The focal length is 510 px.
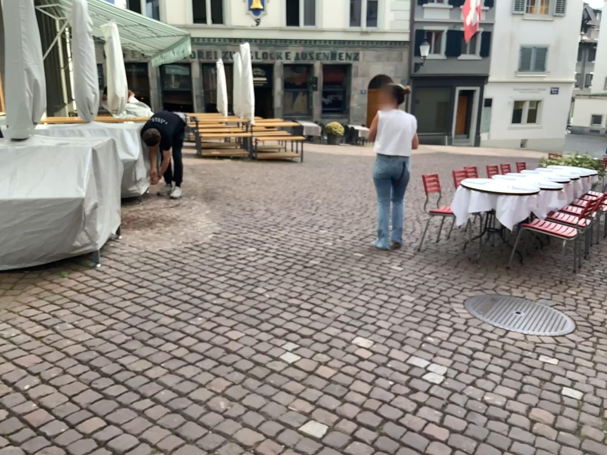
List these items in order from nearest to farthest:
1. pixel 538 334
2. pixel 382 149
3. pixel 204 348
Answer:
pixel 204 348
pixel 538 334
pixel 382 149

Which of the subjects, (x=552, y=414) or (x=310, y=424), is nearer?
(x=310, y=424)

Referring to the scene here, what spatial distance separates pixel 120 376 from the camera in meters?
2.45

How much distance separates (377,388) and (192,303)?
141cm

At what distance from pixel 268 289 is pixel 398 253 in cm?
168

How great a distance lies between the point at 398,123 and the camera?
4.72 meters

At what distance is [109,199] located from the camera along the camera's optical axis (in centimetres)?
431

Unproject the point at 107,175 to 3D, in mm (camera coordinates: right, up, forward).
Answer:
(-1595, 436, 4246)

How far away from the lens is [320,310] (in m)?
3.41

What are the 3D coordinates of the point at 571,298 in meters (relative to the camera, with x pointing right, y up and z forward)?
(2.19, -0.57, 4.09)

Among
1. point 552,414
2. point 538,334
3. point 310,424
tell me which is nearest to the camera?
point 310,424

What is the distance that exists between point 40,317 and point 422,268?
304cm

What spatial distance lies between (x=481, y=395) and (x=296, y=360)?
95 cm

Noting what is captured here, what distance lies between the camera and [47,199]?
3.51m

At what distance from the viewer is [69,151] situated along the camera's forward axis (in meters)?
3.99

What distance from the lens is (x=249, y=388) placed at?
95.4 inches

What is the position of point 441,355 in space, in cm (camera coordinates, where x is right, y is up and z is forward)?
(82, -73, 292)

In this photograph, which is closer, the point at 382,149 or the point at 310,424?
the point at 310,424

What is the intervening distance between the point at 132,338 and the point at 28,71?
2347mm

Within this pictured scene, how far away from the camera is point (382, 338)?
3.07 meters

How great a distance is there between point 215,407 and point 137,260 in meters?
2.18

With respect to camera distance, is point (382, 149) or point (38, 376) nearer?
point (38, 376)

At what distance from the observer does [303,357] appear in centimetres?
277
